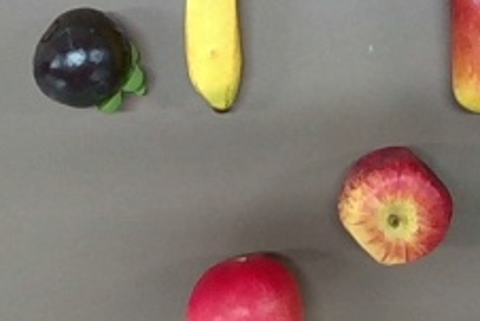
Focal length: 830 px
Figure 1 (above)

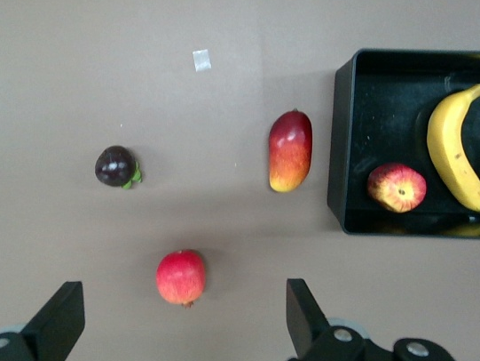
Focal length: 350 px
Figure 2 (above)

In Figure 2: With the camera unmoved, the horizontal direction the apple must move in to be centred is left.
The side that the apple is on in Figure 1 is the right.
